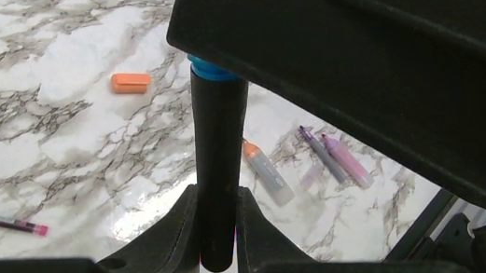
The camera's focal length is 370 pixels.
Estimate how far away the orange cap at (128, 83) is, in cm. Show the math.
Actual span ~ 4.5 cm
Endpoints: (111, 83), (150, 83)
Span in pixels = 150 - 111 = 39 px
Depth = focal length * actual span / span in pixels = 370 * 4.5 / 39 = 42.7 cm
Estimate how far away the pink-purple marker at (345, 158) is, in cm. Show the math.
Actual span ~ 10.2 cm
Endpoints: (323, 134), (370, 186)
Span in pixels = sqrt((370 - 323)**2 + (186 - 134)**2) = 70 px
Depth = focal length * actual span / span in pixels = 370 * 10.2 / 70 = 53.9 cm
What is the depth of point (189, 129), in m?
0.462
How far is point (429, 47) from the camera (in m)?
0.069
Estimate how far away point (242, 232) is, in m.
0.095
